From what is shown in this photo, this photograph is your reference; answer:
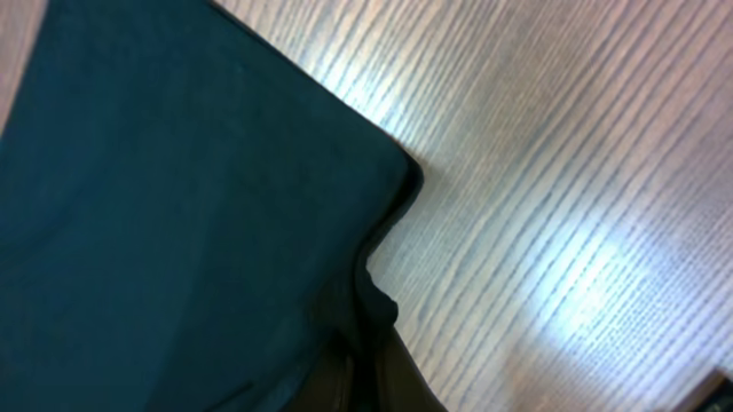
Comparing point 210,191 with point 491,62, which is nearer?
point 491,62

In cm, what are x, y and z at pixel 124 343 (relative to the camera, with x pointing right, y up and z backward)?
(-22.1, -12.9, -34.0)

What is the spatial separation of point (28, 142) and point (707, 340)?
540mm

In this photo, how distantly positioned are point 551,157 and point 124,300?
36.9 centimetres

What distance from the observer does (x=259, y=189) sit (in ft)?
0.940

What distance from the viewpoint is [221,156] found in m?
0.285

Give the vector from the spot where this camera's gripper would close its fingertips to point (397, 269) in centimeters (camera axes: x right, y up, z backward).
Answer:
(2.6, -1.4, -18.5)

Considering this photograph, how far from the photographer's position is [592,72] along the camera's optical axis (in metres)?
0.230

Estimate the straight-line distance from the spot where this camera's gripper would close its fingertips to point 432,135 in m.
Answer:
0.186

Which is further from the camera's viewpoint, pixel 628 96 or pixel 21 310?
pixel 21 310

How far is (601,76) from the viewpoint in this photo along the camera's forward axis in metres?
0.230

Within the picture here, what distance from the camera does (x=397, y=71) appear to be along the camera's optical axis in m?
0.250

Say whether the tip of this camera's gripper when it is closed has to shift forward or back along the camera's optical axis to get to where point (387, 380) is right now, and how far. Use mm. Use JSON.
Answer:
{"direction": "back", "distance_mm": 32}

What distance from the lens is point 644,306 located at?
0.255 meters

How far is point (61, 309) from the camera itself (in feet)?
1.126

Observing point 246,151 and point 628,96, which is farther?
point 246,151

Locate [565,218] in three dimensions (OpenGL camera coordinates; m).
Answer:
(0.137, -0.009, -0.252)

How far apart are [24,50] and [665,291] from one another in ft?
1.672

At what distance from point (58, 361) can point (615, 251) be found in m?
0.492

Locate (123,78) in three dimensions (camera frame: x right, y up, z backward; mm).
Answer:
(-185, 97, -284)

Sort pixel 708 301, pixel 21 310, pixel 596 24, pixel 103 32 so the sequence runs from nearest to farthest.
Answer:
pixel 596 24 → pixel 708 301 → pixel 103 32 → pixel 21 310

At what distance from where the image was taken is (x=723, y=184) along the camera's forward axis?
0.758ft

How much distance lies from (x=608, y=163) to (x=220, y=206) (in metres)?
0.280

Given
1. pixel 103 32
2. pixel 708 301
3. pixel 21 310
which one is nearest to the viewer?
pixel 708 301

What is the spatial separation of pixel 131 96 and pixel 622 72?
34.6 centimetres

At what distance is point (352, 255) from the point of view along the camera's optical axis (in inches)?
11.23

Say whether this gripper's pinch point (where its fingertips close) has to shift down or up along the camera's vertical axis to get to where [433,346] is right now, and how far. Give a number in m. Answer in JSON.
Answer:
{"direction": "down", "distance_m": 0.075}
